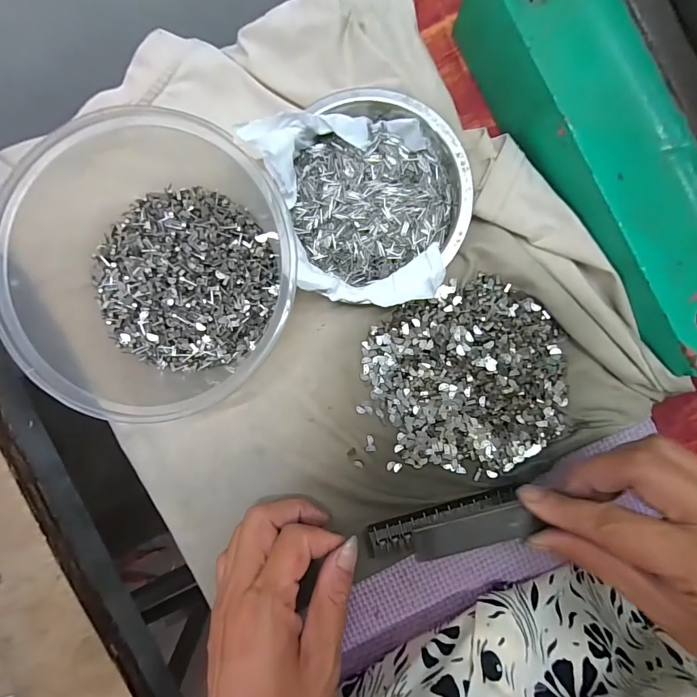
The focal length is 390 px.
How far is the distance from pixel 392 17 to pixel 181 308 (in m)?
0.226

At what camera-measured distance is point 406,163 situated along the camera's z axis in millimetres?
245

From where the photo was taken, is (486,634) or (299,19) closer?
(486,634)

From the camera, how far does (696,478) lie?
0.172 meters

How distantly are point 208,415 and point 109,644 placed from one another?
0.460ft

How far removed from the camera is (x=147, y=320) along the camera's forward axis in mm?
223

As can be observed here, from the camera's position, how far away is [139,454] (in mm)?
256

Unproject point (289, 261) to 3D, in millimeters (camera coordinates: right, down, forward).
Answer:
(-27, -40, 181)

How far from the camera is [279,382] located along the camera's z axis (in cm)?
24.8

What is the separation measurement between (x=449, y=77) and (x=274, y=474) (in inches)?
11.25

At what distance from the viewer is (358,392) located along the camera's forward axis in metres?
0.248

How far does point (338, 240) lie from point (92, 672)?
291 mm

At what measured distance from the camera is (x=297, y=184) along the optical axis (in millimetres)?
246

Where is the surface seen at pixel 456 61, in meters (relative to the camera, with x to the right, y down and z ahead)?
(0.072, -0.191, 0.260)

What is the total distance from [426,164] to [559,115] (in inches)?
2.91

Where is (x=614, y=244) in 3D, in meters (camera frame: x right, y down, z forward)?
(0.147, -0.057, 0.215)

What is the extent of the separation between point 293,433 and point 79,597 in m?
0.151

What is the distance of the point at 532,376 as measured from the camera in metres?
0.240

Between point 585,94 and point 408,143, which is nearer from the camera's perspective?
point 585,94

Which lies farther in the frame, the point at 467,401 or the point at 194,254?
the point at 467,401

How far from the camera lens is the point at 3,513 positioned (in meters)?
0.220
